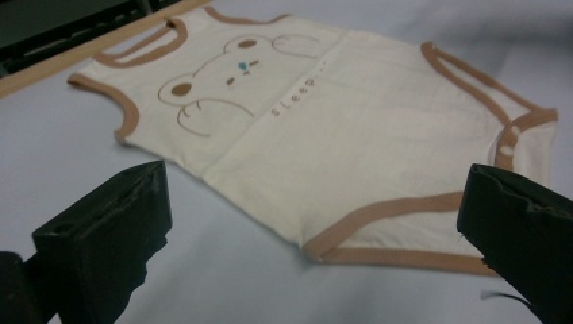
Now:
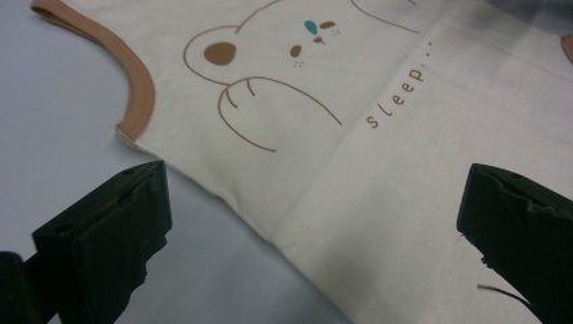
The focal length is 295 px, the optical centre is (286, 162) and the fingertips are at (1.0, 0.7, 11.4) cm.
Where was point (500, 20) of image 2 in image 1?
[377, 41]
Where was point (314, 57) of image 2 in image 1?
[242, 83]
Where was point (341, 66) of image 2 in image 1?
[259, 85]
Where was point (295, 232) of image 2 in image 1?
[216, 172]
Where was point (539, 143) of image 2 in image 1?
[390, 110]
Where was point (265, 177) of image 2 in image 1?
[202, 149]
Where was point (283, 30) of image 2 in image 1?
[223, 70]
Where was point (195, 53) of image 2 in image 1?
[165, 91]
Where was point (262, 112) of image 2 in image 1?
[204, 117]
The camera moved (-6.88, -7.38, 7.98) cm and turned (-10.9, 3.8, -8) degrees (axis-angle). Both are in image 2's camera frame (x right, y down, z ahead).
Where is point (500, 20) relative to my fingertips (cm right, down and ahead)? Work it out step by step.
In image 1: (377, 41)
Lens distortion: small
Corrected for the turn = (377, 41) rotated by (10.9, -3.8, 8) degrees = (385, -13)
Disparity in x = 385 - 500 = -115 px
Pixels from centre = 385 - 286 = 99 px
Depth = (focal length × move right - pixels from centre × move ahead) / disparity = (295 × (-6.88) - 99 × 7.98) / (-115) = (-2029.6 - 790.02) / (-115) = -2819.62 / (-115) = 24.5 cm
Right of the camera ≈ 18.0 cm
Down from the camera ≈ -11.9 cm
Offset = (right, down, depth) - fingertips = (18.0, -11.9, 24.5) - (1.0, 0.7, 11.4) = (17.0, -12.6, 13.1) cm
Between the fingers? no
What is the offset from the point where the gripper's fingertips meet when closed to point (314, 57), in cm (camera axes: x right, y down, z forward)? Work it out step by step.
In image 1: (242, 83)
Lens distortion: small
Corrected for the turn = (242, 83) rotated by (10.9, -3.8, 8) degrees = (234, 10)
Disparity in x = 234 - 314 = -80 px
Pixels from centre = 234 - 286 = -52 px
Depth = (focal length × move right - pixels from centre × move ahead) / disparity = (295 × (-6.88) - (-52) × 7.98) / (-80) = (-2029.6 - (-414.96)) / (-80) = -1614.64 / (-80) = 20.2 cm
Right of the camera = (x - centre x) × depth / focal length = (314 - 286) × 20.2 / 295 = 1.9 cm
Down from the camera = (y - centre y) × depth / focal length = (57 - 162) × 20.2 / 295 = -7.2 cm
Offset = (right, down, depth) - fingertips = (1.9, -7.2, 20.2) - (1.0, 0.7, 11.4) = (0.9, -7.9, 8.8) cm
Between the fingers? no
